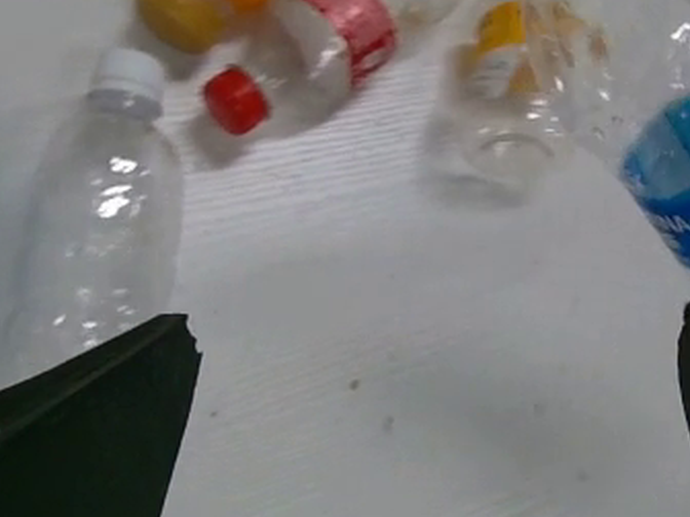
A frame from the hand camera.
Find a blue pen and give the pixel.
I can't tell, because I don't see any blue pen.

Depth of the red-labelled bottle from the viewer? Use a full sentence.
The estimated depth of the red-labelled bottle from the camera is 387 mm.

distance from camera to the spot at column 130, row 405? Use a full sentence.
Relative to the camera, the spot at column 130, row 405 sits at a depth of 130 mm.

